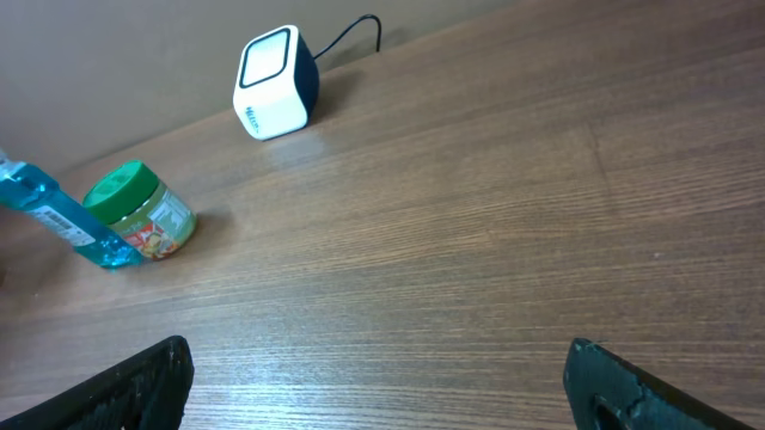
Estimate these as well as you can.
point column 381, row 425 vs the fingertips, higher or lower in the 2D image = lower
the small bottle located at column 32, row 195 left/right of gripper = left
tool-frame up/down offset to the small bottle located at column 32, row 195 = 6.1 cm down
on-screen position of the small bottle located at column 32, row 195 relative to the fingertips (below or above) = above
